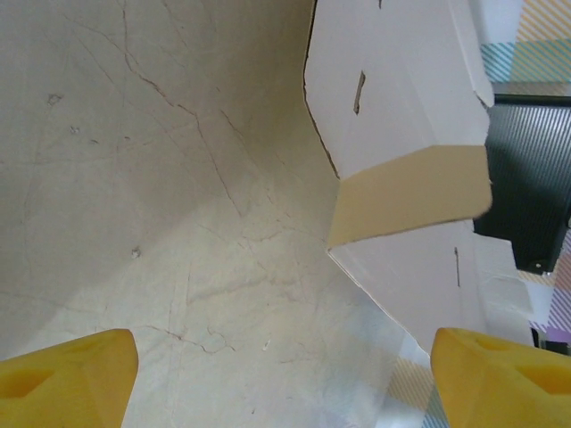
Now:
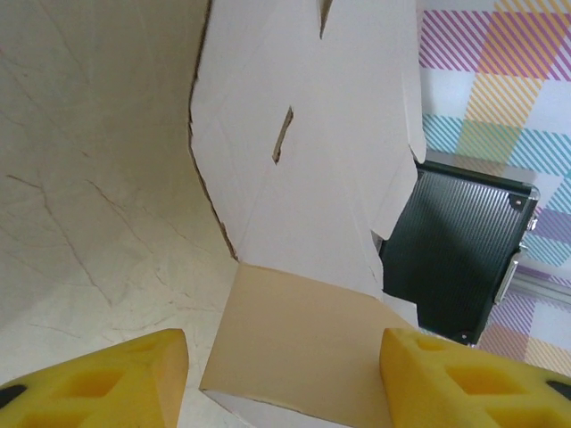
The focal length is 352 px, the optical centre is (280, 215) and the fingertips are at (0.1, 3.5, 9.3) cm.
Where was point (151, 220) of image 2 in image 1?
[260, 147]
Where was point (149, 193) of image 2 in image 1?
[257, 123]
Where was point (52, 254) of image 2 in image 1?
[204, 168]
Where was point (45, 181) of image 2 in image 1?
[197, 110]
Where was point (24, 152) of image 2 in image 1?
[185, 87]
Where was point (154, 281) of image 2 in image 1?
[266, 200]
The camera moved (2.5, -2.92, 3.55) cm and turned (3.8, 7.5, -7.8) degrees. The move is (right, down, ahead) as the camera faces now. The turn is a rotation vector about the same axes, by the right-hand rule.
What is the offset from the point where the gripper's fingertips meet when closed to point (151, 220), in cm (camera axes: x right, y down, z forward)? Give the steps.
Same point in image 1: (260, 147)
Lens distortion: small
Without the rotation = (260, 147) rotated by (-3.8, -7.5, 7.8) degrees = (222, 165)
Shift in x = 222 - 151 = 71 px
Pixels from centre = 222 - 280 = -58 px
Depth = (focal length × move right - pixels from centre × move ahead) / shift = (352 × 2.5 - (-58) × 3.55) / 71 = (880 - (-205.9)) / 71 = 1085.9 / 71 = 15.3 cm
Right of the camera = (x - centre x) × depth / focal length = (151 - 280) × 15.3 / 352 = -5.6 cm
Down from the camera = (y - centre y) × depth / focal length = (220 - 215) × 15.3 / 352 = 0.2 cm
Offset = (right, down, depth) - fingertips = (-5.6, 0.2, 15.3) - (0.1, 3.5, 9.3) = (-5.7, -3.3, 6.0) cm
Would the fingertips close on that exact spot? no
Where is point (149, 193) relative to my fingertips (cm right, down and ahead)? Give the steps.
Same point in image 1: (257, 123)
Lens distortion: small
Without the rotation = (257, 123) rotated by (-3.8, -7.5, 7.8) degrees = (222, 141)
Shift in x = 222 - 149 = 73 px
Pixels from centre = 222 - 280 = -58 px
Depth = (focal length × move right - pixels from centre × move ahead) / shift = (352 × 2.5 - (-58) × 3.55) / 73 = (880 - (-205.9)) / 73 = 1085.9 / 73 = 14.9 cm
Right of the camera = (x - centre x) × depth / focal length = (149 - 280) × 14.9 / 352 = -5.5 cm
Down from the camera = (y - centre y) × depth / focal length = (193 - 215) × 14.9 / 352 = -0.9 cm
Offset = (right, down, depth) - fingertips = (-5.5, -0.9, 14.9) - (0.1, 3.5, 9.3) = (-5.6, -4.4, 5.6) cm
Would the fingertips close on that exact spot? no
